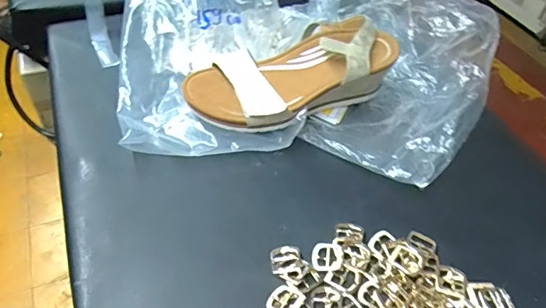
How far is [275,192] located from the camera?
0.438m

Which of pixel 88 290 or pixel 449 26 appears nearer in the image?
pixel 88 290

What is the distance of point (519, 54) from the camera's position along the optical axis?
1.944 metres

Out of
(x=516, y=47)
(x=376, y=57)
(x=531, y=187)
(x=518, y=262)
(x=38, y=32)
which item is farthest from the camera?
(x=516, y=47)

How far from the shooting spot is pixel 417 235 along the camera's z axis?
15.98 inches

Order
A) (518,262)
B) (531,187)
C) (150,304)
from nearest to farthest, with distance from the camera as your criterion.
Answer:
(150,304) < (518,262) < (531,187)

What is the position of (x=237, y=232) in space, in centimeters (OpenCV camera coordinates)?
(-3.3, 7.2, 41.0)

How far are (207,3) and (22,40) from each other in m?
0.265

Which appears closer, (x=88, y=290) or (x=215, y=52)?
(x=88, y=290)

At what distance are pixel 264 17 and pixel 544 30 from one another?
1760 millimetres

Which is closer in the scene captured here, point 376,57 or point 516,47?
point 376,57

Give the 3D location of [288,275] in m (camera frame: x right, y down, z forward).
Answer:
(0.013, 0.102, 0.371)

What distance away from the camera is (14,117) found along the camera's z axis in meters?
1.420

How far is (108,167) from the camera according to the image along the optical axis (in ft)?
1.468

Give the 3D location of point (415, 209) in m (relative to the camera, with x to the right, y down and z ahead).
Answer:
(0.136, 0.052, 0.423)

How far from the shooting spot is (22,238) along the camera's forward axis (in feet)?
3.744

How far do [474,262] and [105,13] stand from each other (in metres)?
0.533

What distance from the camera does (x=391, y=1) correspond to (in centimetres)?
58.8

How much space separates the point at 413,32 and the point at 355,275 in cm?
32.4

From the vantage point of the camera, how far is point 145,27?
52.1 centimetres

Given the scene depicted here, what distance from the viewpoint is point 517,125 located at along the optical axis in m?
1.514

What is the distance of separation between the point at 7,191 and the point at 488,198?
1.252 m

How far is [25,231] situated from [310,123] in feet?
3.186
